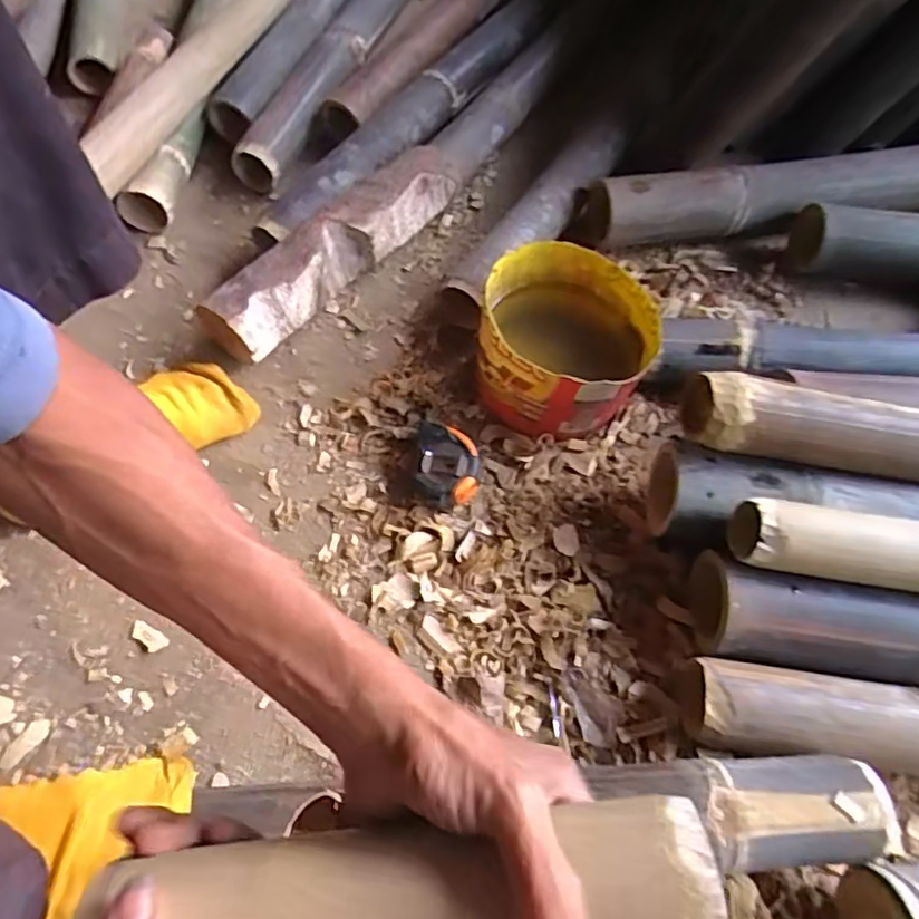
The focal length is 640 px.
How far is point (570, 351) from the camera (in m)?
0.526
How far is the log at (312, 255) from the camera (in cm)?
64.6
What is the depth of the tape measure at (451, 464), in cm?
55.8
